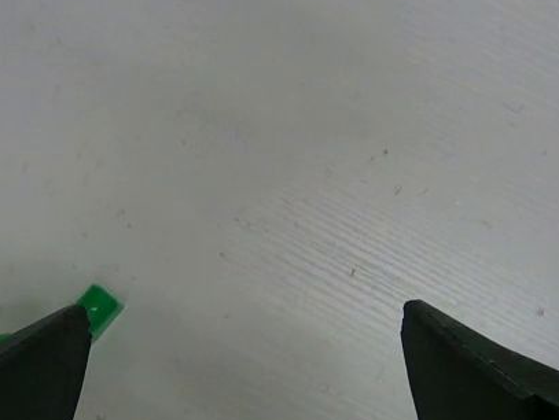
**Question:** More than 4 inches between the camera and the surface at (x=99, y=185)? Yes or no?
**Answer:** Yes.

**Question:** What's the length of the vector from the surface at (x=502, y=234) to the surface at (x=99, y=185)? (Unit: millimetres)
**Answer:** 189 millimetres.

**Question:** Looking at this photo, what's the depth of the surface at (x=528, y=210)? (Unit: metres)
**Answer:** 0.257 metres.

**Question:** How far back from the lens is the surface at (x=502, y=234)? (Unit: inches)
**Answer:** 10.0 inches.

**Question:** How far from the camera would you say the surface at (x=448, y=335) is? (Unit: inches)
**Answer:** 4.5 inches.

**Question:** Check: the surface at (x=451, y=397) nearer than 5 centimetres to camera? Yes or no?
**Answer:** No.

